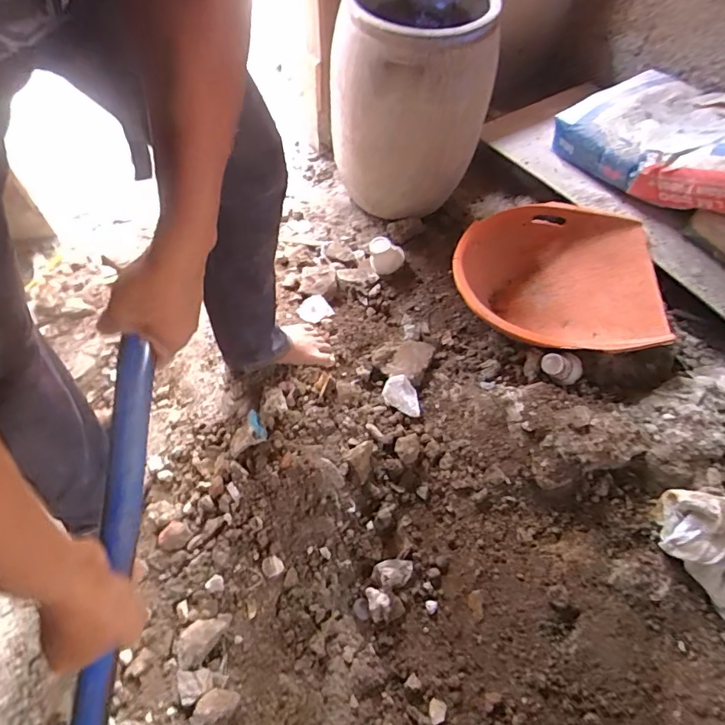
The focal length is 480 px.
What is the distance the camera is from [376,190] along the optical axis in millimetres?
1149

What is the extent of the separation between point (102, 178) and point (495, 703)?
148.7 cm

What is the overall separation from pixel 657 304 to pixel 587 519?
42.9cm

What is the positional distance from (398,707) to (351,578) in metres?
0.19

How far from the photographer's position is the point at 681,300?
1019 mm

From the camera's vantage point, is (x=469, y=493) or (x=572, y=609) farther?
(x=469, y=493)

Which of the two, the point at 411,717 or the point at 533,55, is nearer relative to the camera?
the point at 411,717

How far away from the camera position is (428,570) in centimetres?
87.1

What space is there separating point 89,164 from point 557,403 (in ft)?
4.42

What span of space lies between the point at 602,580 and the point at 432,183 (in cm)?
84.3

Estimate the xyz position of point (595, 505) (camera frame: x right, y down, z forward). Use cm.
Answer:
(41.3, 25.1, 89.1)

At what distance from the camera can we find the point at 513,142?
1377 millimetres

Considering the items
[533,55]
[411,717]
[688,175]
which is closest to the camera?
[411,717]

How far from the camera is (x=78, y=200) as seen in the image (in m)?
1.30

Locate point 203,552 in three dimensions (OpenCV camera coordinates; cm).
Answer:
(-26.6, 31.3, 82.4)

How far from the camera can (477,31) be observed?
885 millimetres

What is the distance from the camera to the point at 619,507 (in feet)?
2.88

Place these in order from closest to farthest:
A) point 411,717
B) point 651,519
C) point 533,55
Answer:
1. point 411,717
2. point 651,519
3. point 533,55

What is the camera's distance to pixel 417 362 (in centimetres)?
105.2

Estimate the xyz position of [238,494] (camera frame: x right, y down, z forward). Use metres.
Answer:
(-0.210, 0.221, 0.835)

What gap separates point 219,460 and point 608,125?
116.1cm

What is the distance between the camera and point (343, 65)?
0.99 m
